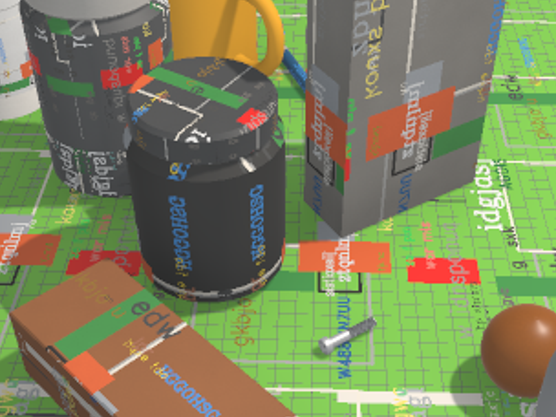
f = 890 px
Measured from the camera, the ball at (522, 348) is 356 mm away.
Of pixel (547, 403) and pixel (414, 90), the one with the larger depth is pixel (414, 90).
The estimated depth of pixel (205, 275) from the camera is 405 mm.
